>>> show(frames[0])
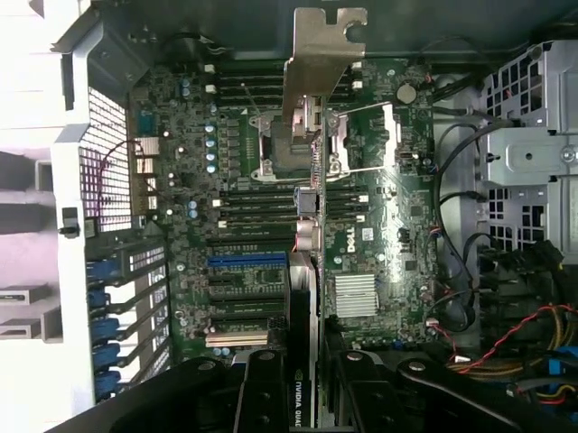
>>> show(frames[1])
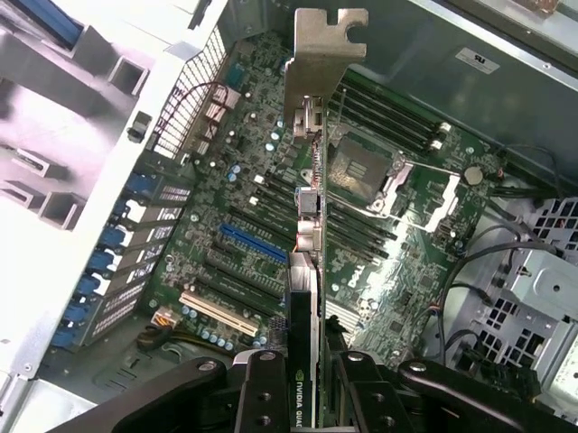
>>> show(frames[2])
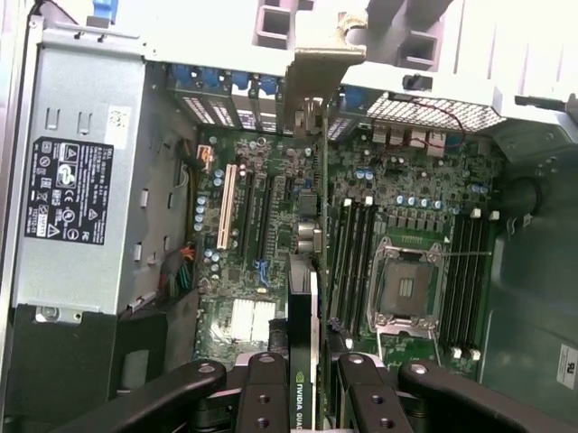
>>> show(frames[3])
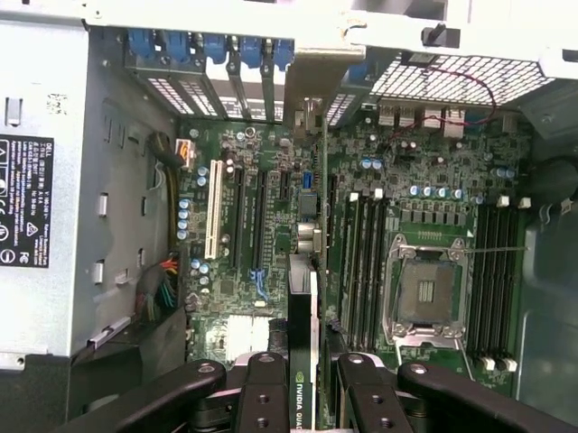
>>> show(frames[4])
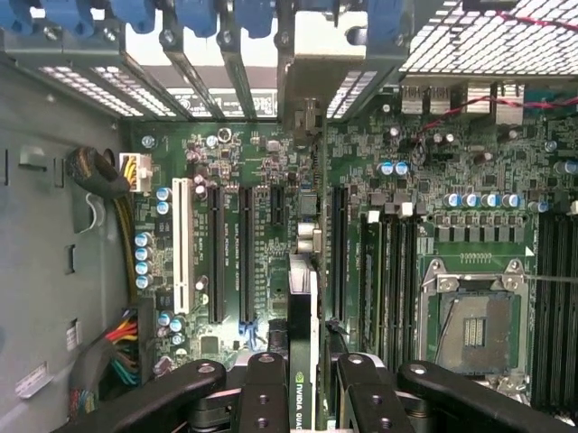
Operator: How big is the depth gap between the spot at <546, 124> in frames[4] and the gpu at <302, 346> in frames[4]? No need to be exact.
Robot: Roughly 0.11 m.
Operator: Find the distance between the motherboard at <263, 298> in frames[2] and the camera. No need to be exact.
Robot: I'd estimate 0.37 m.
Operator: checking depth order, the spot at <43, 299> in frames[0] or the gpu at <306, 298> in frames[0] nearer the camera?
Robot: The gpu at <306, 298> in frames[0].
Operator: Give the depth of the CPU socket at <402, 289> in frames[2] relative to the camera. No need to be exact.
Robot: Roughly 0.38 m from the viewpoint.
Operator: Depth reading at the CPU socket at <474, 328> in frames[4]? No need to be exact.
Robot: The CPU socket at <474, 328> in frames[4] sits about 0.24 m away.
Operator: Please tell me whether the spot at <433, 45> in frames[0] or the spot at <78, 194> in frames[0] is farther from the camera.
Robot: That's the spot at <433, 45> in frames[0].
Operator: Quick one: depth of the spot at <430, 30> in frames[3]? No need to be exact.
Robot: Depth: 0.17 m.
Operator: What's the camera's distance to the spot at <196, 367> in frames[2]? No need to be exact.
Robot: About 0.10 m.
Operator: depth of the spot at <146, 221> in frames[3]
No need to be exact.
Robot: Estimated at 0.27 m.
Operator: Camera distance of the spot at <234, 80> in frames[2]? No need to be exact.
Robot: 0.25 m.
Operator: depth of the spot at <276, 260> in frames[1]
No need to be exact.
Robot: The camera is 0.37 m from the spot at <276, 260> in frames[1].
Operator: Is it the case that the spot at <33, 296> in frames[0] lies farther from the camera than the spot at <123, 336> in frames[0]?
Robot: yes
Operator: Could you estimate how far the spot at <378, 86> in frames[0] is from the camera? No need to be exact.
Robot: It's about 0.37 m away.
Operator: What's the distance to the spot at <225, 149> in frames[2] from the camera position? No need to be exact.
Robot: Roughly 0.37 m.
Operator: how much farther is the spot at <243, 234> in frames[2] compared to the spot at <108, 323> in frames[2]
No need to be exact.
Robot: Estimated 0.14 m.
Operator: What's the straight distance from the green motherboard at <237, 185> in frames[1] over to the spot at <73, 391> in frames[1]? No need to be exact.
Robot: roughly 0.22 m
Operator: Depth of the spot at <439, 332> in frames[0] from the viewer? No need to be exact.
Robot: About 0.38 m from the camera.
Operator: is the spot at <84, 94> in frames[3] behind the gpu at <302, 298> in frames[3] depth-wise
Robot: yes
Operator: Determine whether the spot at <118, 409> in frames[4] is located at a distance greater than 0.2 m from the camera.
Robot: no
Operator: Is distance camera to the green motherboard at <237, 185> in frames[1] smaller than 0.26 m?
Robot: no
